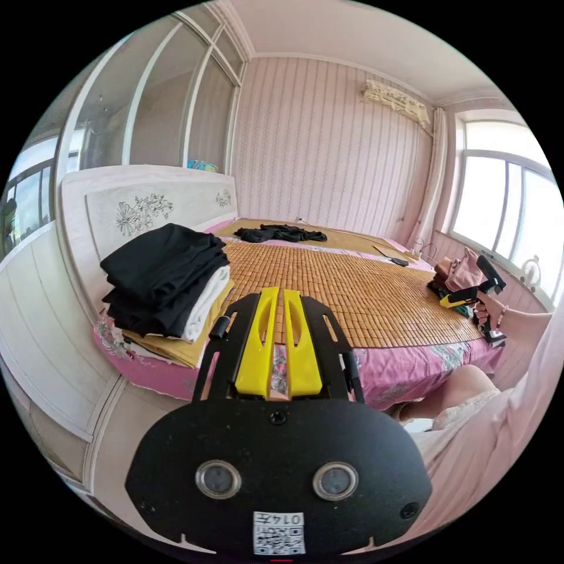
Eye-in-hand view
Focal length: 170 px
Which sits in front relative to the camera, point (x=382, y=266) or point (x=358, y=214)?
point (x=382, y=266)
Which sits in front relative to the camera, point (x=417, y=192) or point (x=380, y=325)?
point (x=380, y=325)
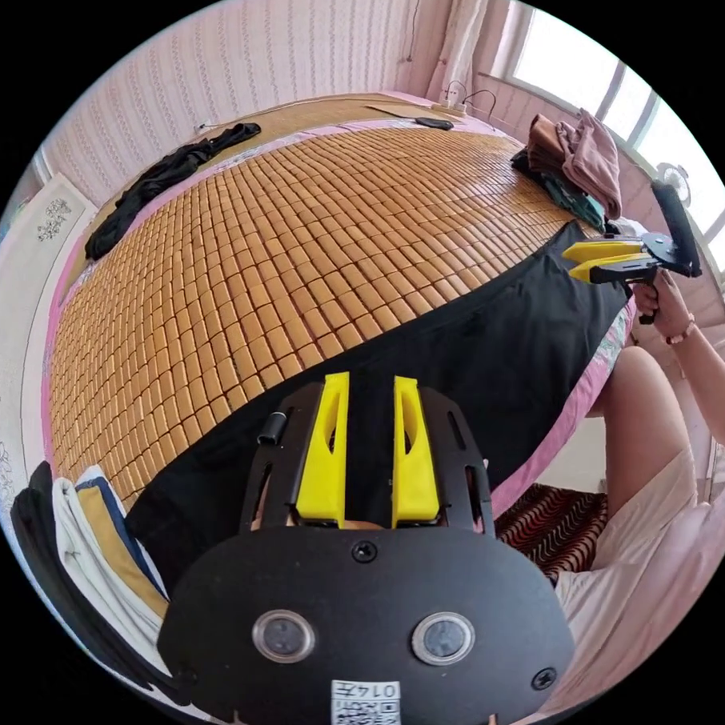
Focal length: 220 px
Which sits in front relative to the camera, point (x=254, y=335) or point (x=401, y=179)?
point (x=254, y=335)
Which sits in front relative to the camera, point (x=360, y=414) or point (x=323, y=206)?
point (x=360, y=414)
